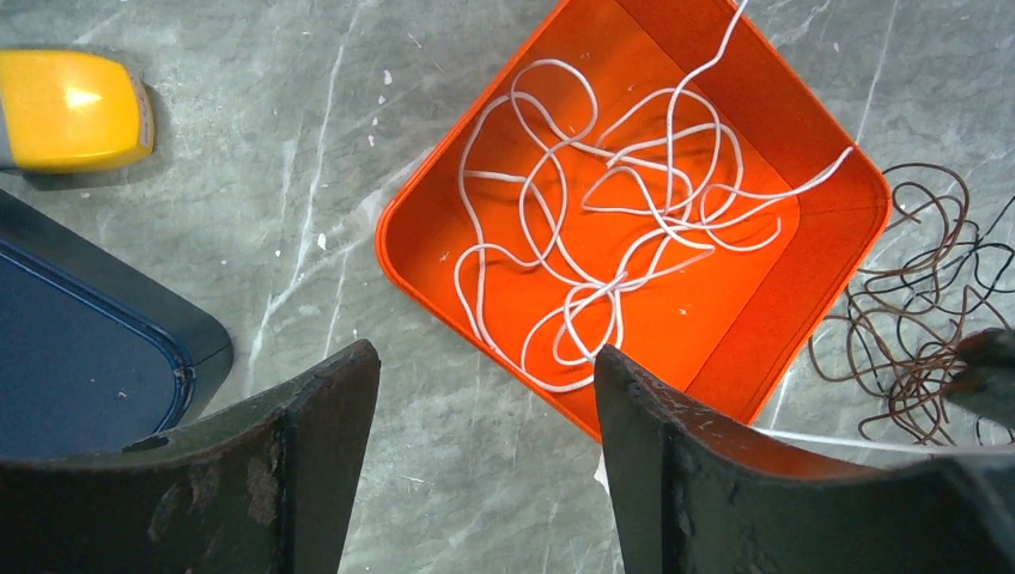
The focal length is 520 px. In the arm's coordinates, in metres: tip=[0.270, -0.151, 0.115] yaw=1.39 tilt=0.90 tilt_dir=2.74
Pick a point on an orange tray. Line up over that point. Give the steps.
Orange tray: pixel (721, 322)
Going straight down, the gripper lands at: (454, 333)
Gap right in the image: about 0.162 m
Gap up in the image: about 0.000 m
Image right, in the arm's axes = (cos(yaw), sin(yaw)) = (cos(1.39), sin(1.39)) = (0.180, 0.984)
Image up, in the arm's axes = (-sin(yaw), cos(yaw)) = (-0.984, 0.180)
Move = gap right * image right + gap up * image up = 0.162 * (0.180, 0.984) + 0.000 * (-0.984, 0.180) = (0.029, 0.159) m
Target = tip + move = (0.270, -0.151) + (0.029, 0.159) = (0.299, 0.008) m
Length of the move = sqrt(0.029^2 + 0.159^2) = 0.162 m
Lined up already (within 0.02 m)? 0.162 >= 0.02, so no
